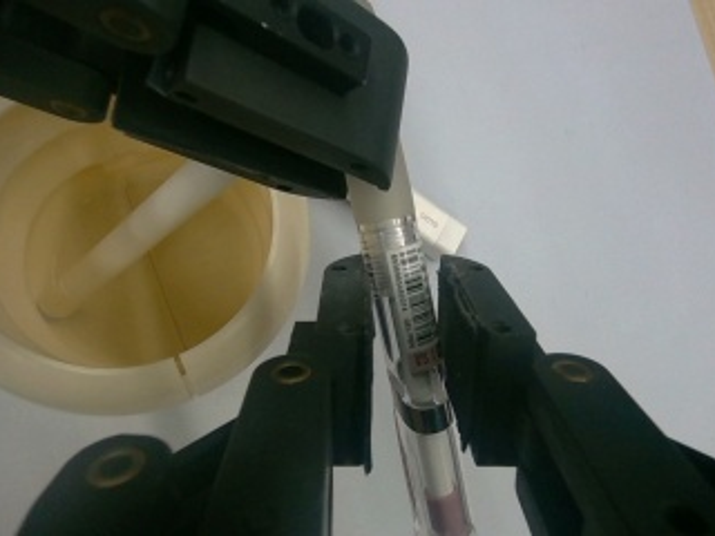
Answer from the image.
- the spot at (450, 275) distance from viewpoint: 9 cm.
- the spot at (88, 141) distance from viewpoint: 17 cm.
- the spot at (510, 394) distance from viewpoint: 8 cm.
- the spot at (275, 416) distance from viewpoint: 6 cm.
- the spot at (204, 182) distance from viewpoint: 13 cm.
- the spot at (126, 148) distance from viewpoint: 18 cm.
